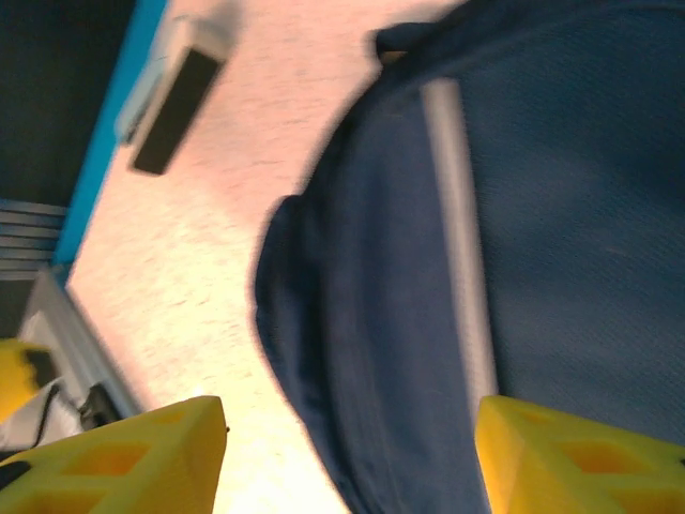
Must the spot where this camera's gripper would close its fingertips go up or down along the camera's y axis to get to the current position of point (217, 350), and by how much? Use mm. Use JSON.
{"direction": "down", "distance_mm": 46}

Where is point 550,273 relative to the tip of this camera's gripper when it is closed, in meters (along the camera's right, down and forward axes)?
(0.077, -0.030, 0.066)

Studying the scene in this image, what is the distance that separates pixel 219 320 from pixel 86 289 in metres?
0.253

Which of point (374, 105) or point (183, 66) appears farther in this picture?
point (183, 66)

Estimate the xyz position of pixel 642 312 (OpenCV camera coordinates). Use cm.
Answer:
(10.4, 1.8, 14.4)

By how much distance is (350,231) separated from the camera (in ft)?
0.738

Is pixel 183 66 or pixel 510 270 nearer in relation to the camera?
pixel 510 270

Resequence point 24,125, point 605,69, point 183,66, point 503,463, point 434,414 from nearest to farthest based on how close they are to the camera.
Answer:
point 503,463
point 605,69
point 434,414
point 183,66
point 24,125

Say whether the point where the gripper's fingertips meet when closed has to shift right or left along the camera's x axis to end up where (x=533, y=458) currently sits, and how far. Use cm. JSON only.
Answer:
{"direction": "right", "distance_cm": 2.9}

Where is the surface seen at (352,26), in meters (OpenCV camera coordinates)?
(0.006, -0.170, 0.301)

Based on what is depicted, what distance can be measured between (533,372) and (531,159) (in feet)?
0.275

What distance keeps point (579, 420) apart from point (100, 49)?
1.957 ft

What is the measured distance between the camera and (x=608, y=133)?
5.68 inches

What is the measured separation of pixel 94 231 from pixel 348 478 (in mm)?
441

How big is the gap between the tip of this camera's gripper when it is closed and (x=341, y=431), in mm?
154

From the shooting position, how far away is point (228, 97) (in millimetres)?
374

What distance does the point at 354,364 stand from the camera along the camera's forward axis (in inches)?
8.75

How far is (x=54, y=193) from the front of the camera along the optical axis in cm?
54.8

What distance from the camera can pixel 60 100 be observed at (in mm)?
490

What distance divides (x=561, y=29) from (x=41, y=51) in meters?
0.529

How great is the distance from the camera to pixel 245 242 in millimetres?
359

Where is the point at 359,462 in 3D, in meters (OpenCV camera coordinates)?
(0.008, 0.107, 0.223)

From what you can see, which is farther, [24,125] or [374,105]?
[24,125]

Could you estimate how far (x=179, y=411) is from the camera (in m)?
0.082

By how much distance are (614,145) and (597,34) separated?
39 mm

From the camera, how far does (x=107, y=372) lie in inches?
18.61

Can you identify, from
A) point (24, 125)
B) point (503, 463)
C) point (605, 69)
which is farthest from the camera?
point (24, 125)
